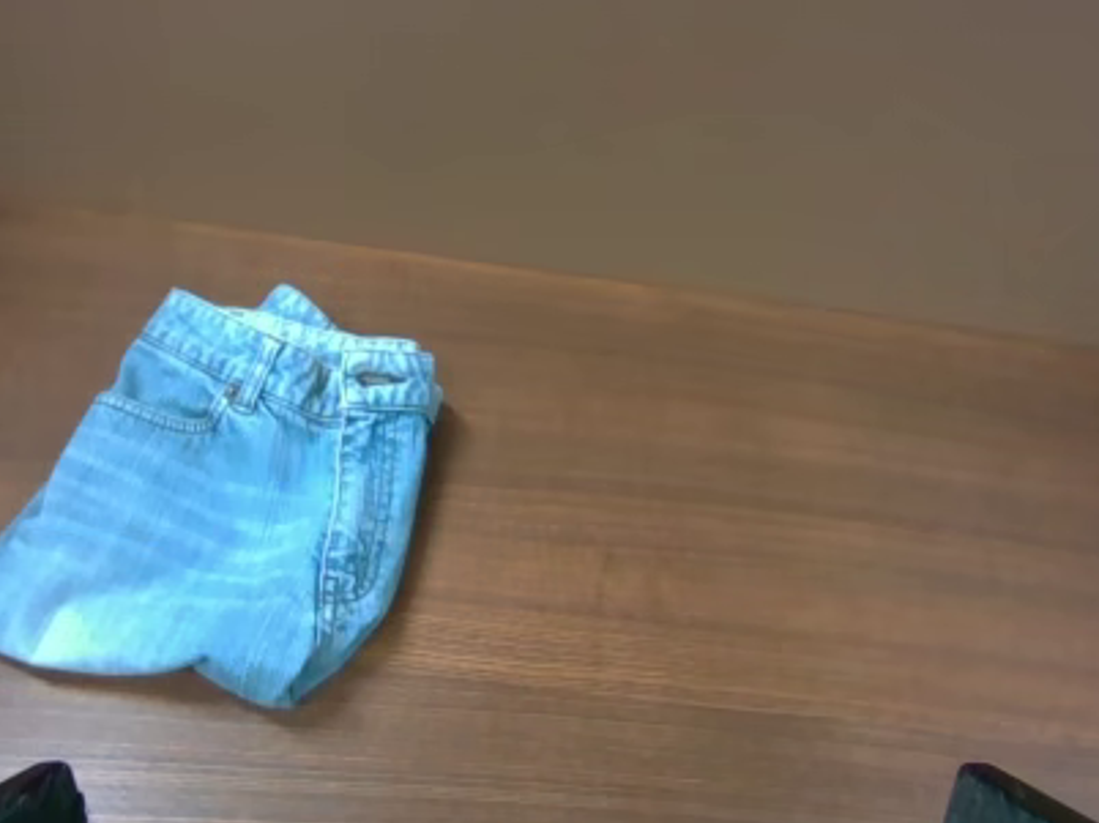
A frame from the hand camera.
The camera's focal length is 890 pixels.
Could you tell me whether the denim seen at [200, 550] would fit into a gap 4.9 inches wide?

No.

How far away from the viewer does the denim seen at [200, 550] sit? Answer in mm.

511

